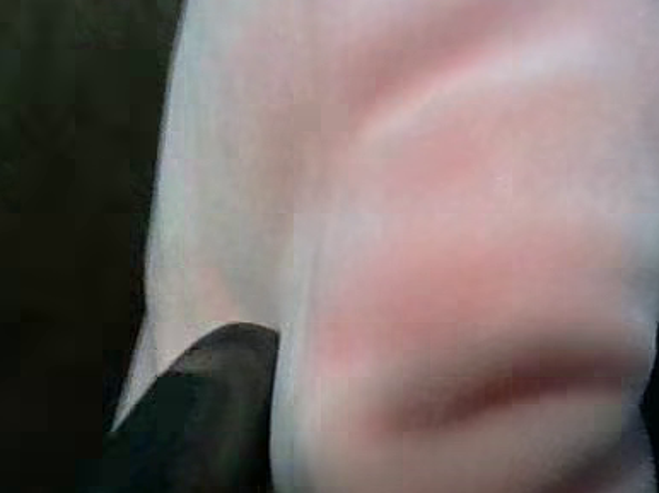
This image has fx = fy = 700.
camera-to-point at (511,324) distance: 6.9 cm.
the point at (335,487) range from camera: 7.1 cm.
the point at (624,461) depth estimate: 7.2 cm.
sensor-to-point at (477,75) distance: 8.2 cm.
